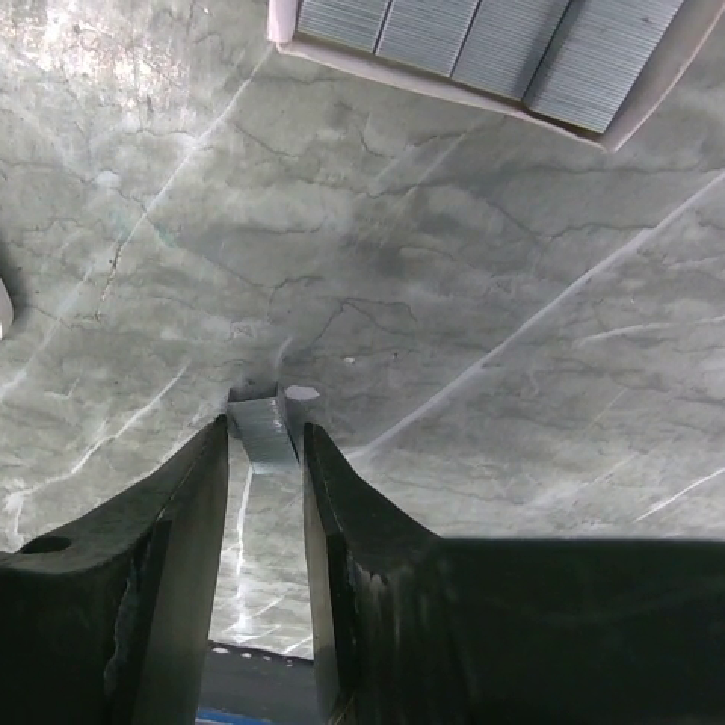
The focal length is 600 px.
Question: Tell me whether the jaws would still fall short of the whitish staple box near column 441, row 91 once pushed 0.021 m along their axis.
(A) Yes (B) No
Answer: B

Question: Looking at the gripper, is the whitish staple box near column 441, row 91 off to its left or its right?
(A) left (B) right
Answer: B

